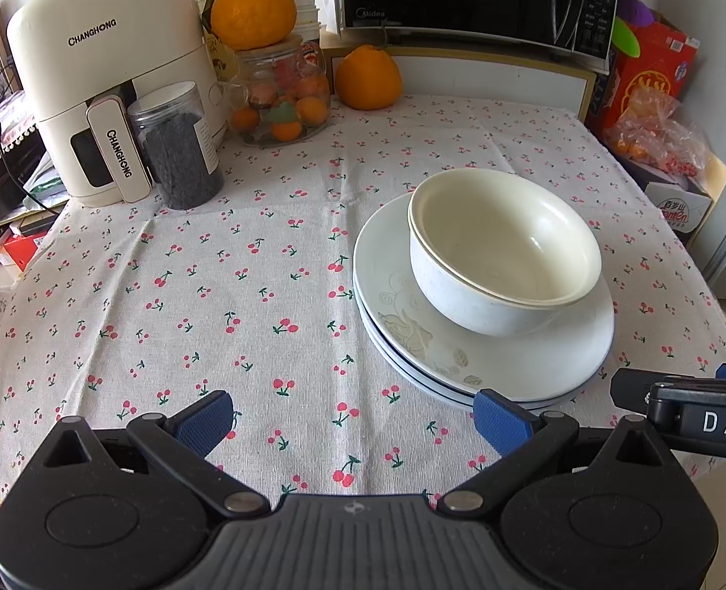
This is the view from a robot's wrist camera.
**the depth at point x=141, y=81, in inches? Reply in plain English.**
Point x=141, y=81 appears at a camera distance of 11.1 inches.

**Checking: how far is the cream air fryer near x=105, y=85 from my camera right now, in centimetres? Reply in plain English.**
Looking through the camera, the cream air fryer near x=105, y=85 is about 26.1 centimetres away.

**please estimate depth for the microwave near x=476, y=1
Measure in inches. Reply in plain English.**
The microwave near x=476, y=1 lies at roughly 15.5 inches from the camera.

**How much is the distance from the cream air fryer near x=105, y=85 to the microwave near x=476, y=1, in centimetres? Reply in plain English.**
Measured point to point, the cream air fryer near x=105, y=85 and the microwave near x=476, y=1 are 49.0 centimetres apart.

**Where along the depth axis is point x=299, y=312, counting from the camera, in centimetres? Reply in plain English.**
From where the picture was taken, point x=299, y=312 is about 25.8 centimetres away.

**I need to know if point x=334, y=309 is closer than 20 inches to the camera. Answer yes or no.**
yes

